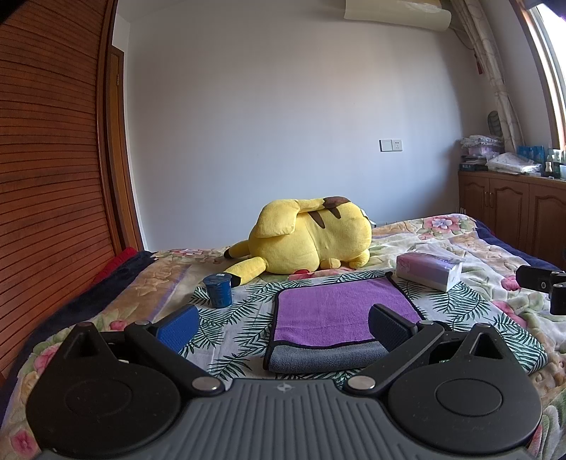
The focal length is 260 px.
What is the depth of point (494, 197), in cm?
130.8
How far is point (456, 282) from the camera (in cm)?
54.3
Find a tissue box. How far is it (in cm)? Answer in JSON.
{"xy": [428, 270], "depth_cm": 55.2}
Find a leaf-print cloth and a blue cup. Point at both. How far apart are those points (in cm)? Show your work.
Leaf-print cloth: at (240, 318), depth: about 53.8 cm
Blue cup: at (218, 290), depth: about 57.4 cm
Gap in the image plane: about 7.7 cm
Depth gap = 57.4 - 53.8 = 3.6 cm
Total distance = sqrt(gap in the image plane^2 + depth gap^2) = sqrt(7.7^2 + 3.6^2) = 8.5 cm
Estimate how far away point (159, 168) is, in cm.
173.4
